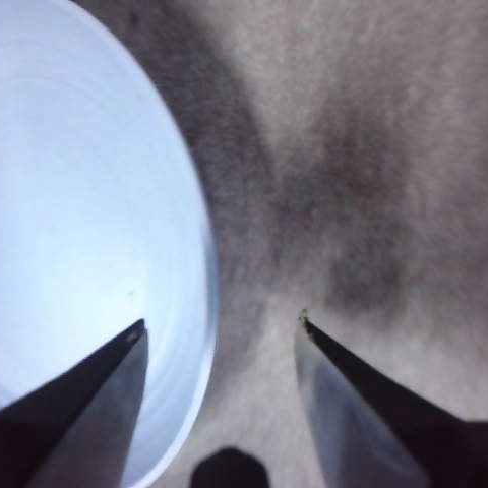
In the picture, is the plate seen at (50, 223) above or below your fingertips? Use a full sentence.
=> The plate seen at (50, 223) appears above the fingertips in the picture.
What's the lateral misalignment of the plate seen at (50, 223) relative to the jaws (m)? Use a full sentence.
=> I need to move sideways to line up with the plate, and the move is 0.067 meters to the left.
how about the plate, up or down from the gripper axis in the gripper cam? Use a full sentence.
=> In my own camera frame, to point at the plate I have to go up.
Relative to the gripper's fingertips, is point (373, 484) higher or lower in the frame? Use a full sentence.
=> In the frame, point (373, 484) appears lower than the gripper's fingertips.
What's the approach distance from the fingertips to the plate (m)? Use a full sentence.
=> In the pointing direction, the distance still to close between the jaws and the plate is 0.055 meters.
